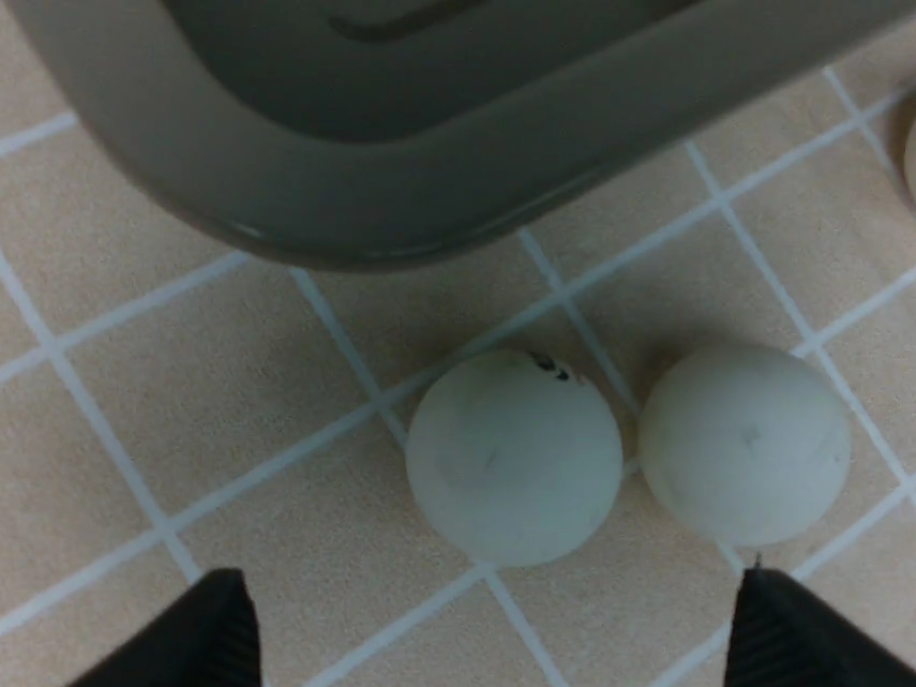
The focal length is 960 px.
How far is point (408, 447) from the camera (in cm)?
18.2
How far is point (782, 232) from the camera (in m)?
0.236
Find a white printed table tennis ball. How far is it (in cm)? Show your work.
Pixel: (512, 446)
Edges: (426, 396), (603, 519)
Size in pixels = √((603 - 426)² + (519 - 396)²) = 216 px
Actual size ≈ 4.0 cm
Depth = focal length · actual size / size in pixels = 960 · 4.0 / 216 = 17.8 cm
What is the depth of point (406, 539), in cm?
19.5
